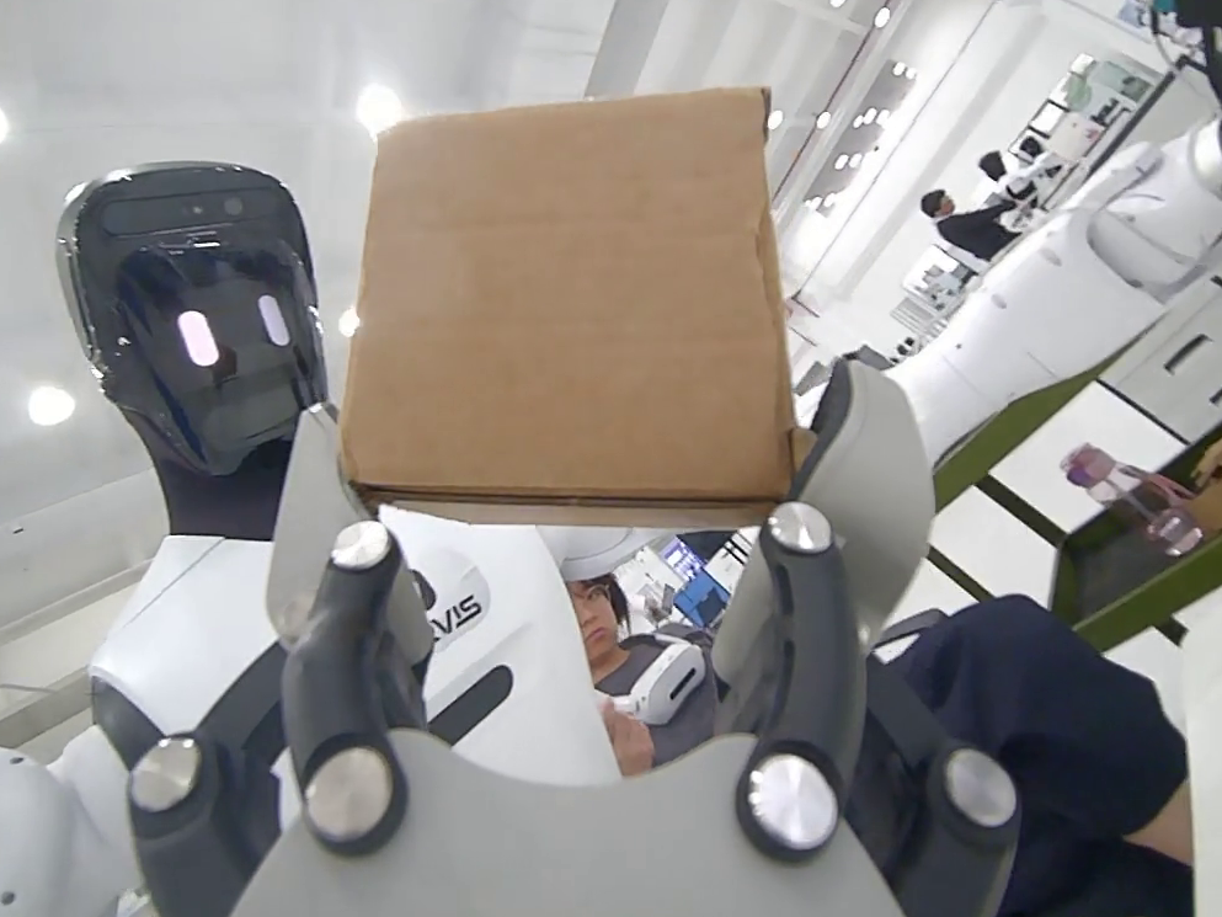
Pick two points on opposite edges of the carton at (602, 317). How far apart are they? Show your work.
True size ~ 7.7 cm
Edge pixels: (355, 339), (783, 302)
Size in pixels = sqrt((783 - 355)**2 + (339 - 302)**2) = 430 px
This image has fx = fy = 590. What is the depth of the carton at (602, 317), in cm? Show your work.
Distance = focal length * true size / size in pixels = 590 * 7.7 / 430 = 10.6 cm
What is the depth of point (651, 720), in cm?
95.4
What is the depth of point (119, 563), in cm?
463.3
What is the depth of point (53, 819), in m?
0.27
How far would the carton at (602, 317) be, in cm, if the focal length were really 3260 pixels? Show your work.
Distance = focal length * true size / size in pixels = 3260 * 7.7 / 430 = 58.4 cm
